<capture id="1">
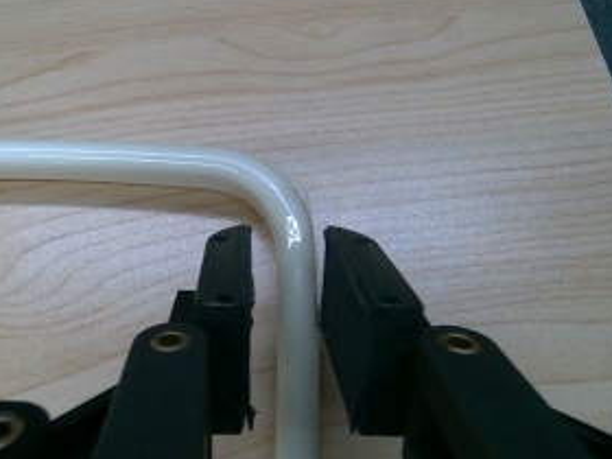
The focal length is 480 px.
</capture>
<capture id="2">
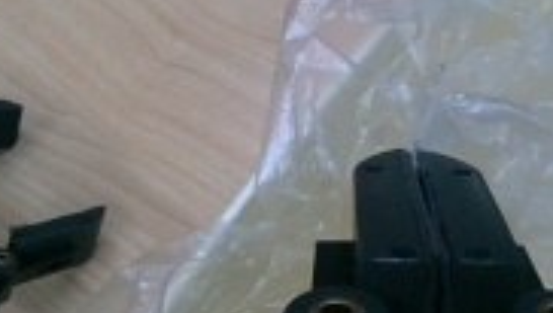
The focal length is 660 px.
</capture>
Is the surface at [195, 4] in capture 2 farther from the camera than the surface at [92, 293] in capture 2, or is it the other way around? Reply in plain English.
The surface at [195, 4] in capture 2 is farther.
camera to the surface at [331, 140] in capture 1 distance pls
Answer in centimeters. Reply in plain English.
Its depth is about 14.4 cm.
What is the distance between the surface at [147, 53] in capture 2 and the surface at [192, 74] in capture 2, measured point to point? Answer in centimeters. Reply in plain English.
Approximately 2.8 cm.
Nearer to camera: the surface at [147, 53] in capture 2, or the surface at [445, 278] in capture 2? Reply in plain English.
The surface at [445, 278] in capture 2 is in front.
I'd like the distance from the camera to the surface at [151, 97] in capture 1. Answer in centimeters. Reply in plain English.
About 14.8 cm.
